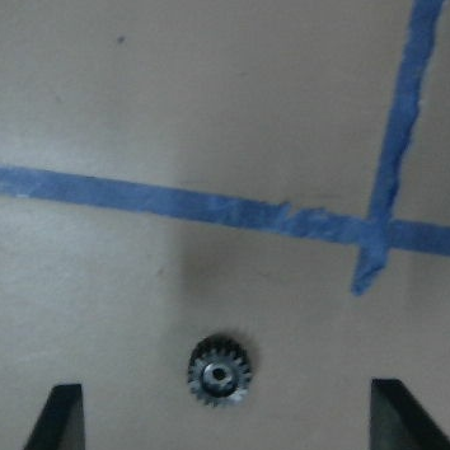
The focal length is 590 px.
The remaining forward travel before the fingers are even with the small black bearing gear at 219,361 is 4.0 cm.
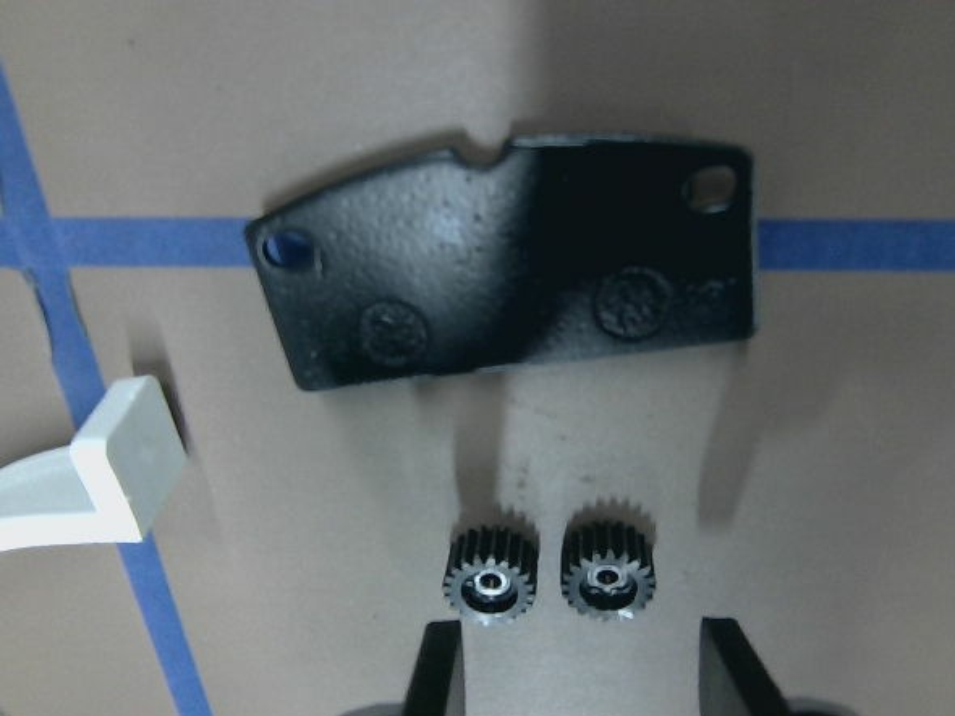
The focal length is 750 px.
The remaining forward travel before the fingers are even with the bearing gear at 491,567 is 1.0 cm.
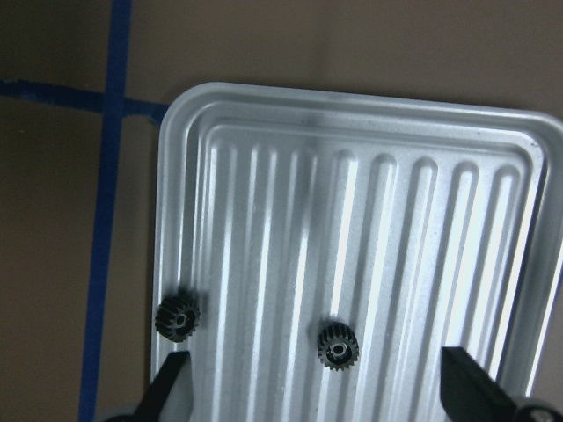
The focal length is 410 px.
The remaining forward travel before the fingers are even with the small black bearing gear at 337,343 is 5.5 cm.
